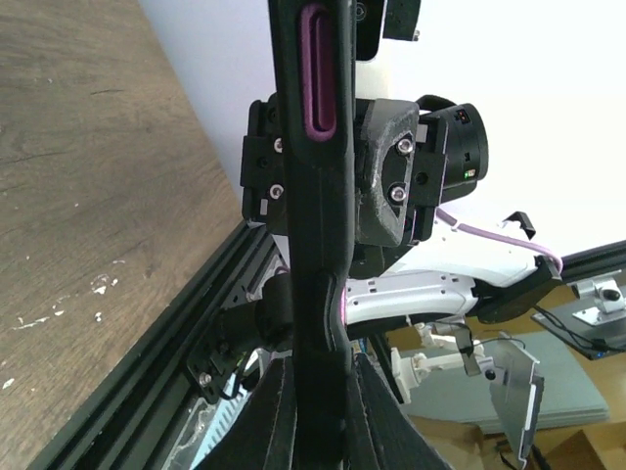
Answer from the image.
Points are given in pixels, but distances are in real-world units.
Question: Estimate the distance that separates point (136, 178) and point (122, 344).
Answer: Best guess: 20.5 cm.

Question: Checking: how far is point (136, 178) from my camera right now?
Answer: Roughly 46.8 cm.

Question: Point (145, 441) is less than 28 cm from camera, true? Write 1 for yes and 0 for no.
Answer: 0

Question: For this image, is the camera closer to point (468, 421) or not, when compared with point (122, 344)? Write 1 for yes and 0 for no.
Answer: 0

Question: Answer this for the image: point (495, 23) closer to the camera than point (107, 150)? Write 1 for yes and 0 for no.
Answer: 0

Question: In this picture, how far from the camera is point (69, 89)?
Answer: Roughly 41.2 cm.

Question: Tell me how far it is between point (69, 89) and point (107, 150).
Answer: They're about 7.1 cm apart.

